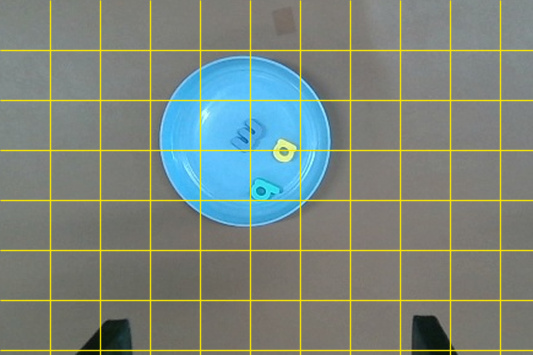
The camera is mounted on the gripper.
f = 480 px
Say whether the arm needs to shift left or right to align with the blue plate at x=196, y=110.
Left
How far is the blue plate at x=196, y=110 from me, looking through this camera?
22.0 inches
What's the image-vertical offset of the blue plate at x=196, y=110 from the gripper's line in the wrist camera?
Up: 2.8 inches
